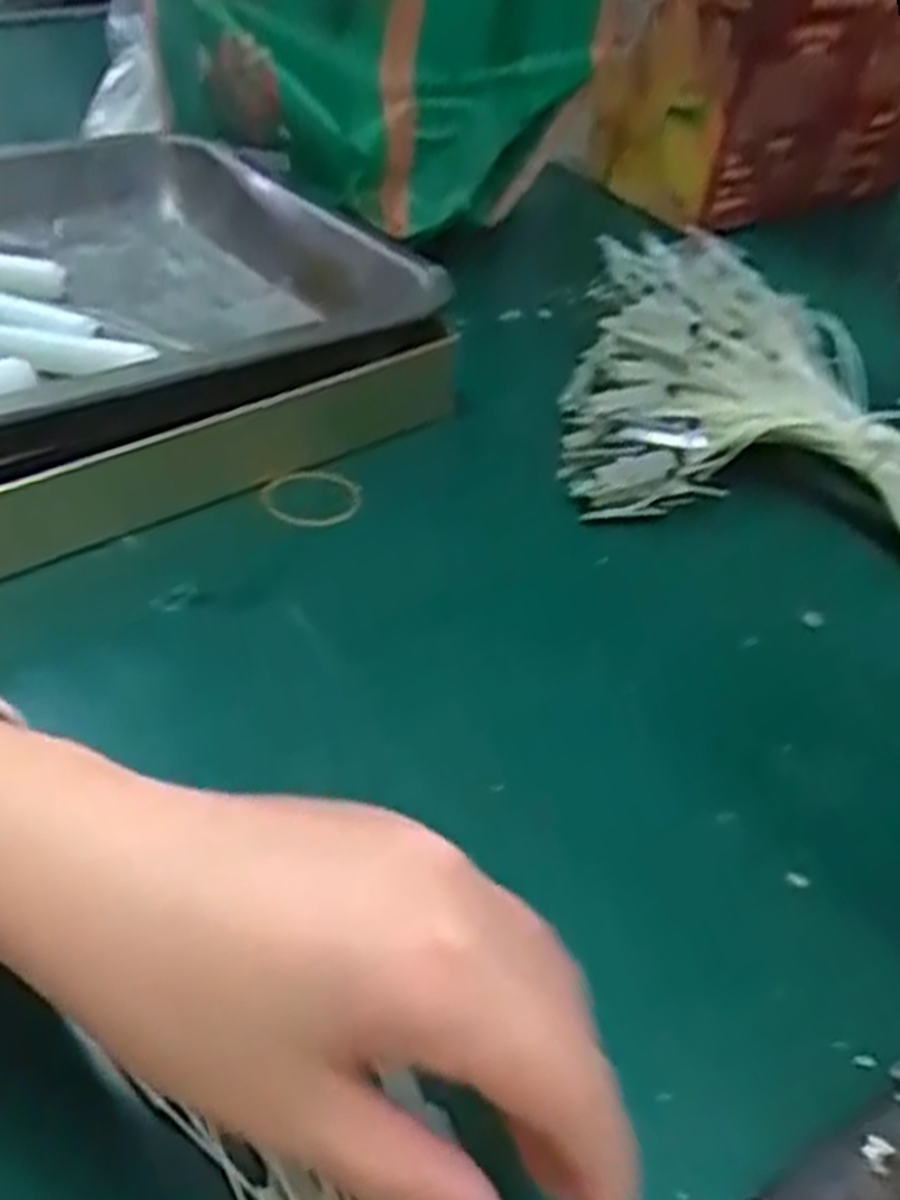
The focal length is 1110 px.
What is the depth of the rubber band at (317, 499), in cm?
50.2
